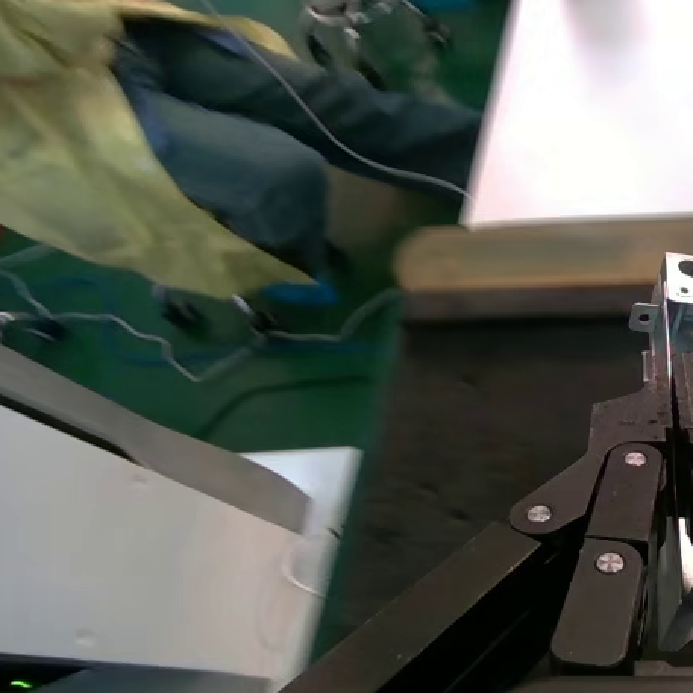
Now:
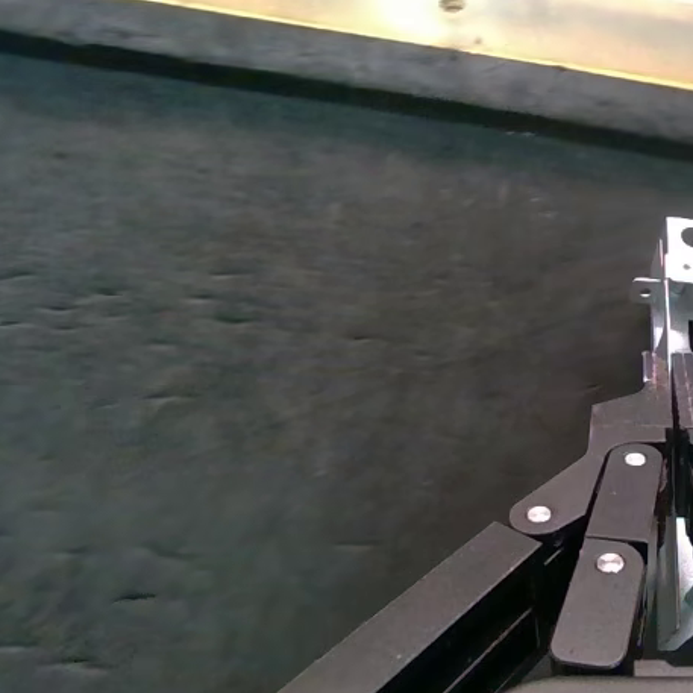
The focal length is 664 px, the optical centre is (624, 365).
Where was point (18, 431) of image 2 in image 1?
hidden
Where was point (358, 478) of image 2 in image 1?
out of view
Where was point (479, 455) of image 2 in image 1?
out of view
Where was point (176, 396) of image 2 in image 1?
out of view
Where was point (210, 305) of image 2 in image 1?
out of view
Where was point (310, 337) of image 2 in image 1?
out of view
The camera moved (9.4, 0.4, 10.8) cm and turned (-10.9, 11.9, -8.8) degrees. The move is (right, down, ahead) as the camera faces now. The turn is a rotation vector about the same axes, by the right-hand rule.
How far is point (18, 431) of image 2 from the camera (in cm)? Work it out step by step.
In image 1: hidden, so can't triangulate
Estimated depth ≈ 16.7 cm
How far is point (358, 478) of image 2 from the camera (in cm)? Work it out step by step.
In image 1: out of view, so can't triangulate
Estimated depth ≈ 17.4 cm
